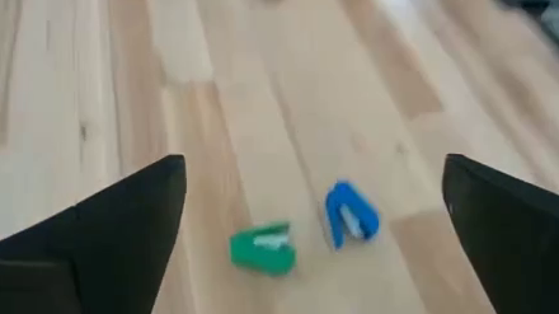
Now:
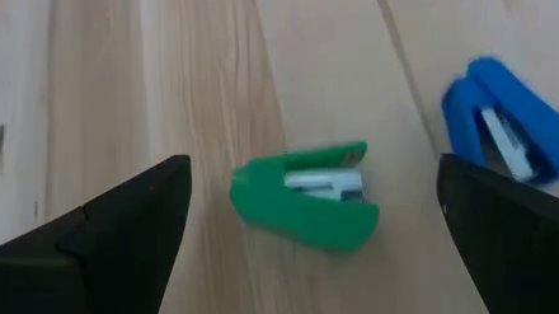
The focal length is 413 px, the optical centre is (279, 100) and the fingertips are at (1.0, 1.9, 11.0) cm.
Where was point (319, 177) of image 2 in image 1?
[268, 238]
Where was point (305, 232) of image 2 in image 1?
[263, 266]
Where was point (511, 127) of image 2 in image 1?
[352, 213]
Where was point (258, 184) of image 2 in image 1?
[240, 244]
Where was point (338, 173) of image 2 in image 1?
[277, 236]
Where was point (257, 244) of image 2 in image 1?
[240, 276]
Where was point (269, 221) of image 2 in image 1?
[247, 261]
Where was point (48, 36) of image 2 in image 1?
[119, 173]
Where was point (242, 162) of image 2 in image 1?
[232, 233]
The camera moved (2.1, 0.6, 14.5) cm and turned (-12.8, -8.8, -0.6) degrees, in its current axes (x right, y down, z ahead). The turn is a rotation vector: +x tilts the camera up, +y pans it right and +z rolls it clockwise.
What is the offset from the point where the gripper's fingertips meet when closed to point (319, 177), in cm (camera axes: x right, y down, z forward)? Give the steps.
Match in image 1: (268, 238)
Lens distortion: small
With the camera's turn undone = (268, 238) rotated by (12.8, 8.8, 0.6) degrees = (330, 142)
Shift in y = 142 - 177 = -35 px
Pixels from centre = 142 - 100 = 42 px
Depth = (focal length * move down - pixels from centre * move ahead) / shift = (413 * 0.6 - 42 * 14.5) / (-35) = (247.8 - 609) / (-35) = -361.2 / (-35) = 10.3 cm
Right of the camera = (x - centre x) * depth / focal length = (319 - 279) * 10.3 / 413 = 1.0 cm
Down from the camera = (y - centre y) * depth / focal length = (177 - 100) * 10.3 / 413 = 1.9 cm
From the fingertips = (right, down, depth) - fingertips = (1.0, 1.9, 10.3) - (1.0, 1.9, 11.0) = (0.0, 0.0, -0.7) cm
Between the fingers? yes
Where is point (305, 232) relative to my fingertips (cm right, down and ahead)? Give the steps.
Match in image 1: (263, 266)
Lens distortion: small
With the camera's turn undone = (263, 266) rotated by (12.8, 8.8, 0.6) degrees = (325, 167)
Shift in y = 167 - 232 = -65 px
Pixels from centre = 167 - 100 = 67 px
Depth = (focal length * move down - pixels from centre * move ahead) / shift = (413 * 0.6 - 67 * 14.5) / (-65) = (247.8 - 971.5) / (-65) = -723.7 / (-65) = 11.1 cm
Right of the camera = (x - centre x) * depth / focal length = (305 - 279) * 11.1 / 413 = 0.7 cm
Down from the camera = (y - centre y) * depth / focal length = (232 - 100) * 11.1 / 413 = 3.5 cm
From the fingertips = (right, down, depth) - fingertips = (0.7, 3.5, 11.1) - (1.0, 1.9, 11.0) = (-0.3, 1.6, 0.1) cm
Between the fingers? maybe
